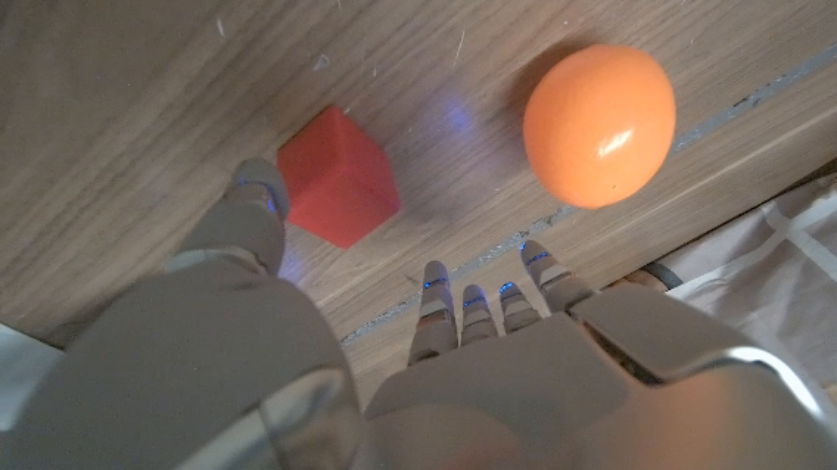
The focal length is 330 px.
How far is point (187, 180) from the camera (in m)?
0.162
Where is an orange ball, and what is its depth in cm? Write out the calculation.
Position in the image: (600, 105)
Endpoints: (523, 125), (674, 125)
Size in the image = 674 - 523 = 151 px
Real size ≈ 6.8 cm
Distance = focal length · real size / size in the image = 330 · 6.8 / 151 = 14.9 cm
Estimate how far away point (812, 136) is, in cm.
34.4
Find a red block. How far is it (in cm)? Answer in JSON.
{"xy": [335, 170], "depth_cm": 13.8}
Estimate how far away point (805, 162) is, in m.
0.390
